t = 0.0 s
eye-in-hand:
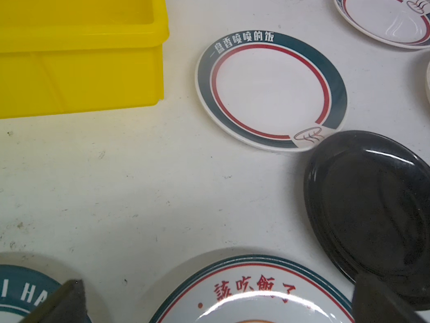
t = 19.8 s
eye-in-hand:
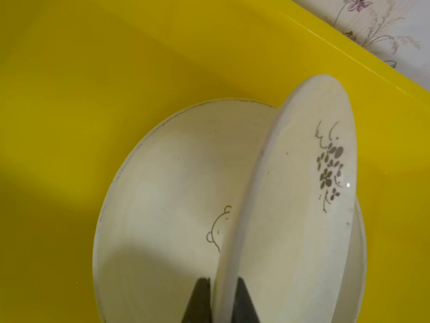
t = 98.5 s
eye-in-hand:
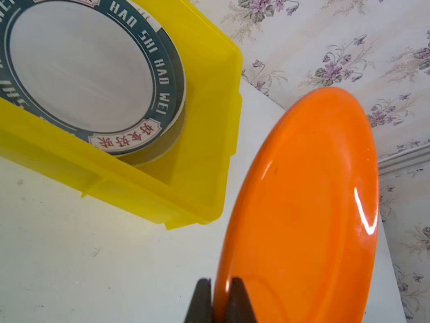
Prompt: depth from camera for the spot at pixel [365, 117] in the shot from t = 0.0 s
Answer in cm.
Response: 32.6

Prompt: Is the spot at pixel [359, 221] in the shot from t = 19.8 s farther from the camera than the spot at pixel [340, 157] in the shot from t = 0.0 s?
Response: no

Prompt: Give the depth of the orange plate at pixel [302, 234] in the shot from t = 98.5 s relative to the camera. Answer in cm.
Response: 13.7

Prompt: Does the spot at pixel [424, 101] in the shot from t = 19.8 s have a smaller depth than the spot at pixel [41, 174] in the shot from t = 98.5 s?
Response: yes

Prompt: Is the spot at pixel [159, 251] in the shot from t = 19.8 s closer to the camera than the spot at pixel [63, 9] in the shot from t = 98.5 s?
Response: yes

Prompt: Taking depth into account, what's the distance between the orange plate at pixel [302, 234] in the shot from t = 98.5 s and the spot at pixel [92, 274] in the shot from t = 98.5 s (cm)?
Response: 21.8

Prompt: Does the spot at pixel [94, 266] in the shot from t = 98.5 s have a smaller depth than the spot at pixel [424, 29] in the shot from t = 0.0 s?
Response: yes

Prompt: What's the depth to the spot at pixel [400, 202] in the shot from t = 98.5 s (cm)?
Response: 82.8

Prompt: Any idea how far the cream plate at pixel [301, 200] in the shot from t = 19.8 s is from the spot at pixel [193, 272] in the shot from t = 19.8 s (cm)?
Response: 9.6

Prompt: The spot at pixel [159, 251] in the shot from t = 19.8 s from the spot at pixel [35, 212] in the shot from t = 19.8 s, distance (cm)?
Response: 8.7

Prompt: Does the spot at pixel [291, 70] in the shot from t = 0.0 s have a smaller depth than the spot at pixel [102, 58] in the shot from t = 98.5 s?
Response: no

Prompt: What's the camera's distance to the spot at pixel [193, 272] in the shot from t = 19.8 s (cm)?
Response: 20.5

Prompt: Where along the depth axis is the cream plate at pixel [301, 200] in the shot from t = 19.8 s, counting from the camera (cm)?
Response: 15.8

